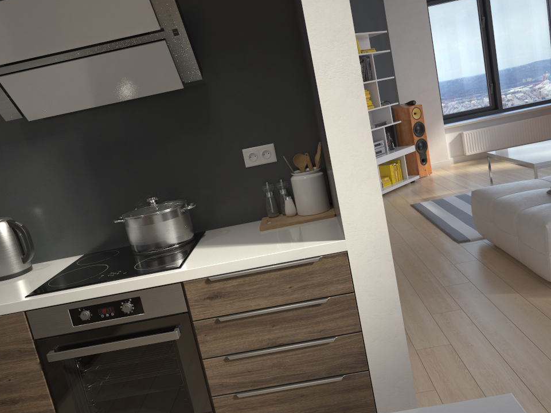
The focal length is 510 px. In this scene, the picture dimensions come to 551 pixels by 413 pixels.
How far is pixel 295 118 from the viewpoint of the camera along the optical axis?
2.29 meters

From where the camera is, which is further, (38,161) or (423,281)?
(423,281)

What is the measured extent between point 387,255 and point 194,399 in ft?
2.96

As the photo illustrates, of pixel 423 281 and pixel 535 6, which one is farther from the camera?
pixel 535 6

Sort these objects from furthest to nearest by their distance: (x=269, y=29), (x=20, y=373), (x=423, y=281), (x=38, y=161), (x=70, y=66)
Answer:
(x=423, y=281) → (x=38, y=161) → (x=269, y=29) → (x=70, y=66) → (x=20, y=373)

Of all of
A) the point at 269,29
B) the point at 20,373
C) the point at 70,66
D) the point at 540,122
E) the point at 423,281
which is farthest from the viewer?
the point at 540,122

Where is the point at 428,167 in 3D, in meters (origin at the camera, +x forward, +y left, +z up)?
(7.14, -2.15, 0.55)

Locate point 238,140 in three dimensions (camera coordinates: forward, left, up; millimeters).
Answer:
(2316, 170, 303)

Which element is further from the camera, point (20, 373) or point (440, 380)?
point (440, 380)

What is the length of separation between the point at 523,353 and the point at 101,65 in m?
2.29

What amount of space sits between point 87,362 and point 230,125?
3.77 ft

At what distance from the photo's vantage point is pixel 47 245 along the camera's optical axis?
8.02 feet

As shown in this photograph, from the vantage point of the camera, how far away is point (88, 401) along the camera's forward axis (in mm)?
1930

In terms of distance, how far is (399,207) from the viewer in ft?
18.8

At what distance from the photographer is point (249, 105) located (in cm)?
228

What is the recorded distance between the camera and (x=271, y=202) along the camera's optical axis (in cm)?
231

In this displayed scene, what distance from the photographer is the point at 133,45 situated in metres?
2.07

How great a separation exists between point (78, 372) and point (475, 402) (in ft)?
5.18

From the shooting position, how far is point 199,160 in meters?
2.34

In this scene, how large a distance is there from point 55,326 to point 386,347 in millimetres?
1216

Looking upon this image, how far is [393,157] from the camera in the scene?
656 cm

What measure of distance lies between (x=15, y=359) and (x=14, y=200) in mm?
827

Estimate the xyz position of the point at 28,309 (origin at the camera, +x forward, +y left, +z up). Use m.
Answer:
(1.86, 0.90, -0.38)
